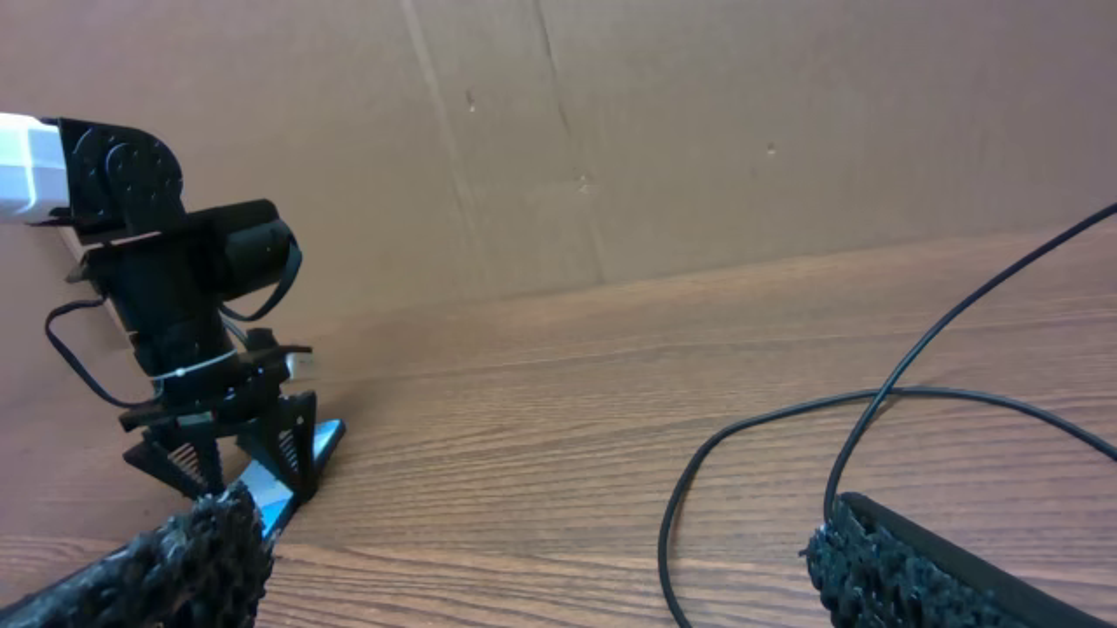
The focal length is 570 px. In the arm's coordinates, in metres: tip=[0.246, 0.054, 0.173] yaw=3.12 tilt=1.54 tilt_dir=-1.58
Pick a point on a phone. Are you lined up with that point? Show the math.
Phone: at (280, 480)
Spot straight below the gripper: below the picture
Offset right in the picture ≈ -0.253 m
Offset up in the picture ≈ 0.248 m
Picture right, in the arm's axes = (cos(yaw), sin(yaw)) = (cos(3.12), sin(3.12)) = (-1.000, 0.022)
Picture up, in the arm's axes = (-sin(yaw), cos(yaw)) = (-0.022, -1.000)
Move = offset right × picture right + offset up × picture up = -0.253 × (-1.000, 0.022) + 0.248 × (-0.022, -1.000) = (0.248, -0.254) m
Target = tip + move = (0.246, 0.054) + (0.248, -0.254) = (0.494, -0.200) m
Distance to move = √(0.248² + (-0.254)²) = 0.355 m
Lined up (within 0.02 m)? 0.355 ≥ 0.02, so no
